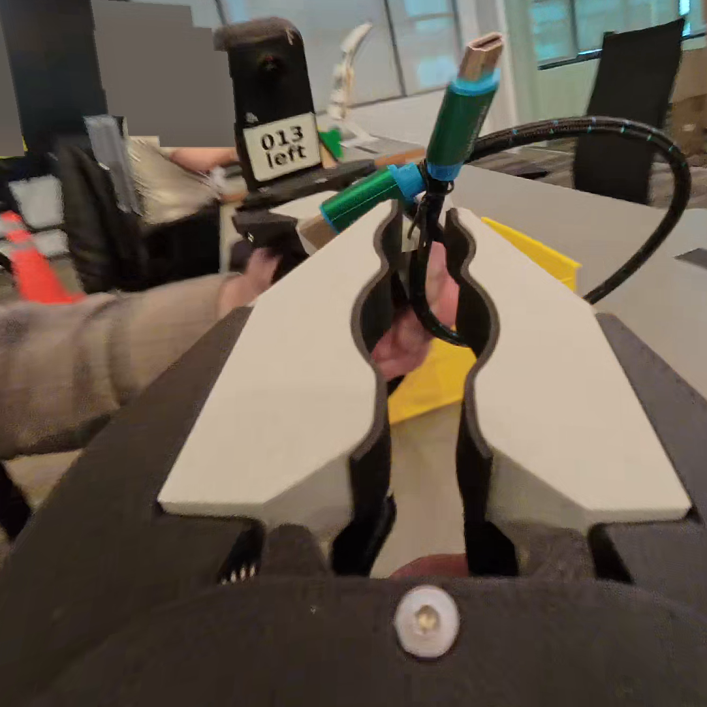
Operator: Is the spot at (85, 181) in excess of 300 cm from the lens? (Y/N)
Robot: N.
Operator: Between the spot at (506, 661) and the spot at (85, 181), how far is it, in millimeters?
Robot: 2342 mm.
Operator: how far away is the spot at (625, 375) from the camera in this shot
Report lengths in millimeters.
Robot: 78 mm.
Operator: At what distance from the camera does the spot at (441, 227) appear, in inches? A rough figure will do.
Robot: 7 in.
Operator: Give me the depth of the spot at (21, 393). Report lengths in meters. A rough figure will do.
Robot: 0.38 m.
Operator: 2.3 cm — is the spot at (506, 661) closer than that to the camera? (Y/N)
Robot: N.
